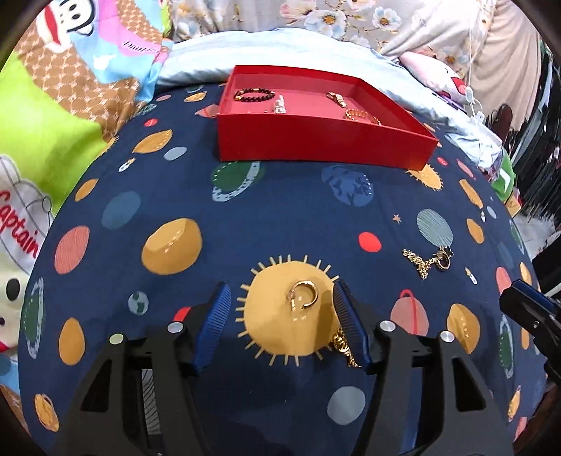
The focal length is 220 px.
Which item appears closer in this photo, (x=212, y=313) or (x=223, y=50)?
(x=212, y=313)

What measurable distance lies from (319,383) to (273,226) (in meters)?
0.110

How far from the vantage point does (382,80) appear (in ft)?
1.443

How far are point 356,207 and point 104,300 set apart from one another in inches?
8.14

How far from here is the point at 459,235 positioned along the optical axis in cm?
17.3

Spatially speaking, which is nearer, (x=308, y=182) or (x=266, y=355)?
(x=266, y=355)

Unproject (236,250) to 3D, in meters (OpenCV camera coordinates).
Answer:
(-0.029, 0.015, 0.140)

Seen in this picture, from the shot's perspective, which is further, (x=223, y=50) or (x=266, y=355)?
(x=223, y=50)

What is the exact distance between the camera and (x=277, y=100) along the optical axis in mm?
256

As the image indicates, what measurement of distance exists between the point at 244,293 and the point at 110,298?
9.5 centimetres

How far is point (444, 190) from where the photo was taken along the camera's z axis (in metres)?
0.215

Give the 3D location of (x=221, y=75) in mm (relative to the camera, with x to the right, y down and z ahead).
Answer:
(-114, -296, 332)

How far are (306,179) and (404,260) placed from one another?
4.27 inches

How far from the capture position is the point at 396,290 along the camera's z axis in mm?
134

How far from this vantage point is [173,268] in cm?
12.6

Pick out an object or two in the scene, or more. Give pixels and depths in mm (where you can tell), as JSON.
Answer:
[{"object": "red tray", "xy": [315, 140], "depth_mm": 183}, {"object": "gold hoop earring", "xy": [303, 294]}, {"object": "gold chain", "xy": [345, 347]}]

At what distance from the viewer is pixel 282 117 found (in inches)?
6.30

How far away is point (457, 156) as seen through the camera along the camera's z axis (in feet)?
0.995
